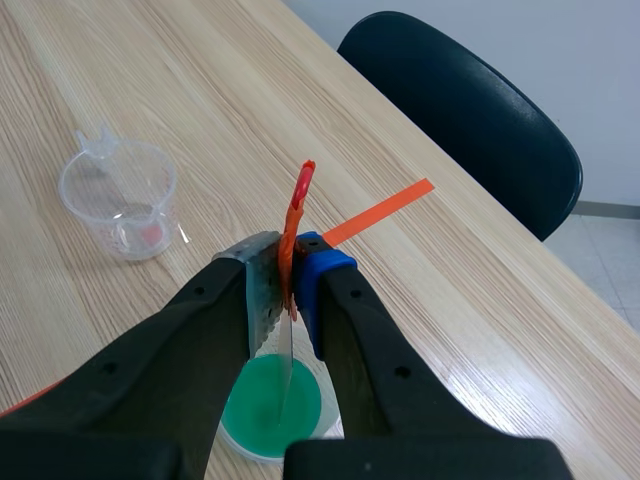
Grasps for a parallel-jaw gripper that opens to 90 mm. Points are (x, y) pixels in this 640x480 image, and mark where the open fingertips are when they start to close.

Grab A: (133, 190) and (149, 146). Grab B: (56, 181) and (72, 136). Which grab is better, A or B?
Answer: A

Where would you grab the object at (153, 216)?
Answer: [[156, 192], [189, 182]]

